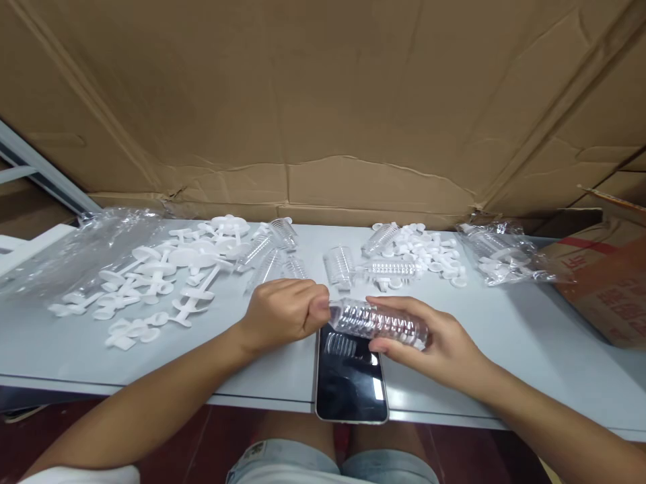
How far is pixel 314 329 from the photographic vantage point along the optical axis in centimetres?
19.5

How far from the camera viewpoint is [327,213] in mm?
472

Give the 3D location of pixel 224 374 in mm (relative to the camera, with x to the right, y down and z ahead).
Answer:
(-101, 179, 217)

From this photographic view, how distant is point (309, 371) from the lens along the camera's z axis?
264 mm

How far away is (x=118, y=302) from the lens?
31.6 cm

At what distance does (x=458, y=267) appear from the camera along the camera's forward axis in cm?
37.3

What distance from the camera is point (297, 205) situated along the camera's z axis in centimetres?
46.3

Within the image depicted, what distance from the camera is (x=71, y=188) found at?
44.0 centimetres

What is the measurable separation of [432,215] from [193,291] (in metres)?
0.49

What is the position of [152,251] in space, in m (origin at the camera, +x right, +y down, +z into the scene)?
(-0.307, 0.022, 0.374)

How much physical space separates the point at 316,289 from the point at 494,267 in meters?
0.34

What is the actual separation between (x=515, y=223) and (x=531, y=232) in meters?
0.07

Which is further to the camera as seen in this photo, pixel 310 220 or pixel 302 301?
pixel 310 220

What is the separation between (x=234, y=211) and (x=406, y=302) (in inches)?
17.26

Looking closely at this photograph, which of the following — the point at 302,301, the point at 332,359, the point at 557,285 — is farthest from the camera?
the point at 557,285

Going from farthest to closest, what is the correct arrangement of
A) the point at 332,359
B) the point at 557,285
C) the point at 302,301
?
the point at 557,285 → the point at 332,359 → the point at 302,301

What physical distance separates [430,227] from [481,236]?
0.09 meters

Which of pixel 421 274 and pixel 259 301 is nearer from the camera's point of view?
pixel 259 301

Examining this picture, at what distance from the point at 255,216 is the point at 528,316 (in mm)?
541

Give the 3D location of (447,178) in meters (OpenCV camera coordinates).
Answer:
(0.233, -0.157, 0.402)

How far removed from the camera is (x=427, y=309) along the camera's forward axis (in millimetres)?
198

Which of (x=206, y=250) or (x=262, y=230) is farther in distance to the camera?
(x=262, y=230)

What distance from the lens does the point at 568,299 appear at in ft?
1.14
